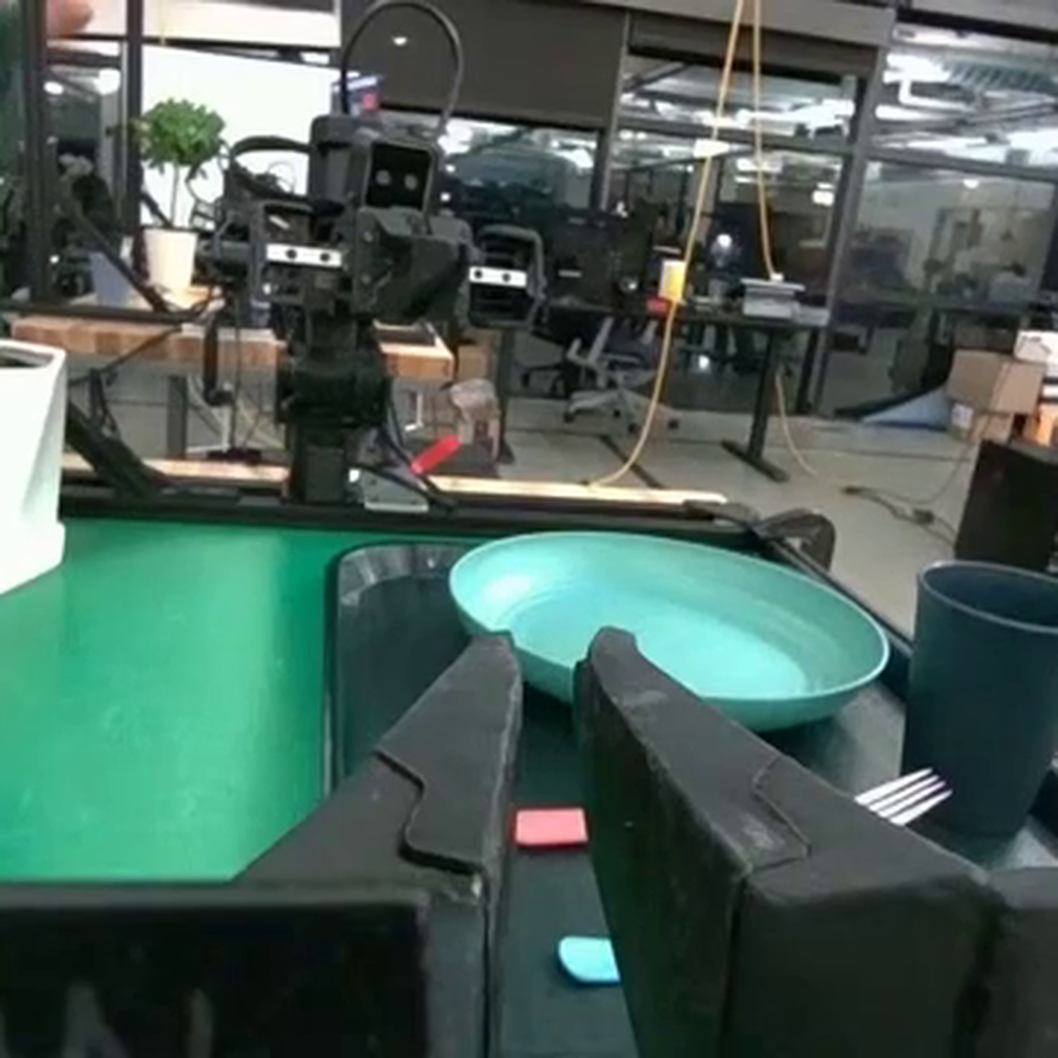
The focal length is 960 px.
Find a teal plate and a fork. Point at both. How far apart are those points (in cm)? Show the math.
Teal plate: at (771, 648), depth ≈ 58.7 cm
Fork: at (915, 789), depth ≈ 42.6 cm
Offset in the image plane ≈ 4.6 cm
Depth offset = 58.7 - 42.6 = 16.1 cm
Distance = √(offset in the image plane² + depth offset²) = √(4.6² + 16.1²) = 16.7 cm
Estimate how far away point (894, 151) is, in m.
5.13
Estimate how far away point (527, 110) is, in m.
4.69
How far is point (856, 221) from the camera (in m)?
5.20
